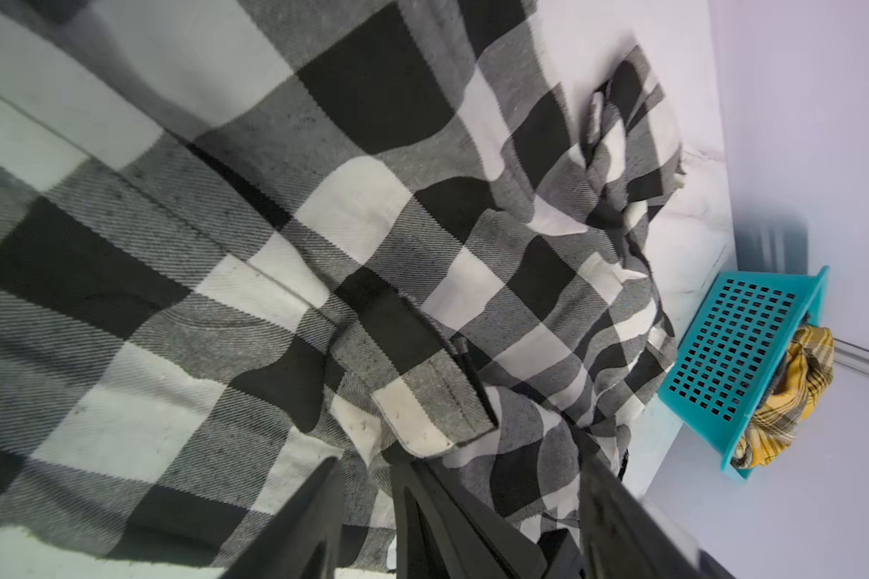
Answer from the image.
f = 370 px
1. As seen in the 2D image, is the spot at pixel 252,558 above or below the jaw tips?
Below.
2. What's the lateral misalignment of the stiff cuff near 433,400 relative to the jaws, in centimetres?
Left: 1.3 centimetres.
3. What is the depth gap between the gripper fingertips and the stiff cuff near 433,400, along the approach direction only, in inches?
~2.2 inches.
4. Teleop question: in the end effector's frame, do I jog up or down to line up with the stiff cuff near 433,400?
Down.
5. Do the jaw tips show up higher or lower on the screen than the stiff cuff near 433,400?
Lower.
